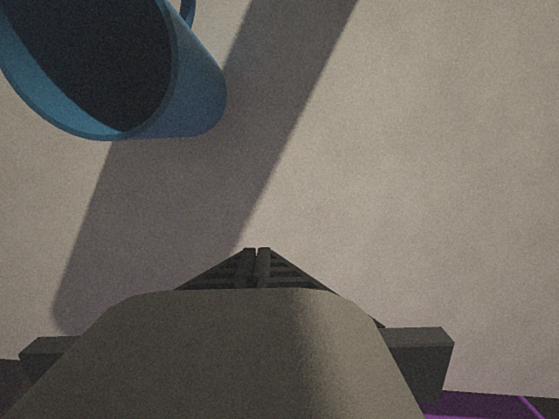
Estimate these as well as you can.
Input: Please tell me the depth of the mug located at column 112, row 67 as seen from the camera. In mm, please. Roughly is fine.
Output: 163
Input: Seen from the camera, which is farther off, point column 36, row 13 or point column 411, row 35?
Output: point column 411, row 35
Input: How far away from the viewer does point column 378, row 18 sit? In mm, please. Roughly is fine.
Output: 190
